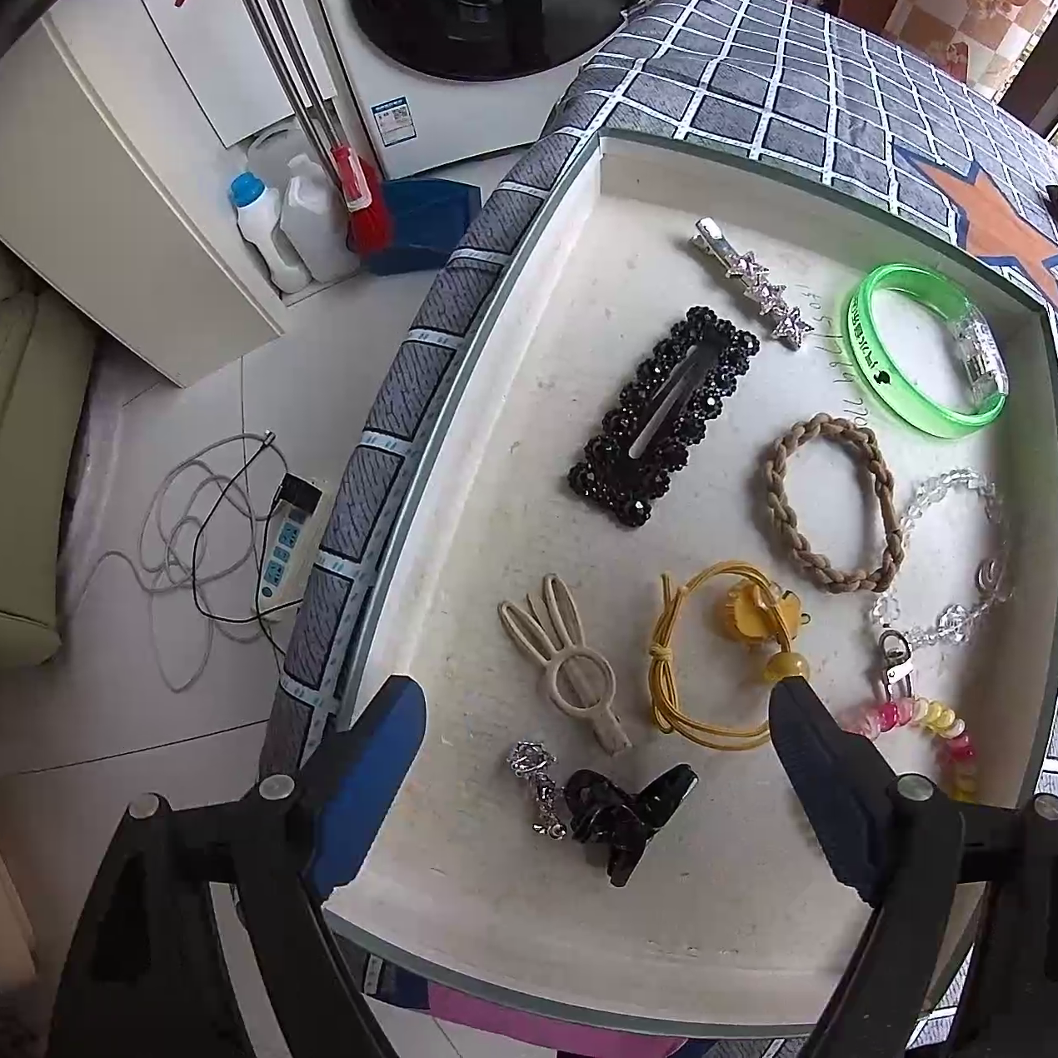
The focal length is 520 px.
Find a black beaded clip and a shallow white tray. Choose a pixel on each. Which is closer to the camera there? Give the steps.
Black beaded clip: at (695, 367), depth: about 16.0 cm
Shallow white tray: at (731, 931), depth: about 13.2 cm
Comparison: 13.2 < 16.0
Answer: shallow white tray
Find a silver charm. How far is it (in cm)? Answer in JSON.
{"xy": [791, 330], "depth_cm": 16.6}
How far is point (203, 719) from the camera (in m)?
0.66
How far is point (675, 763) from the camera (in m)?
0.14
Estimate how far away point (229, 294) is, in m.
0.64
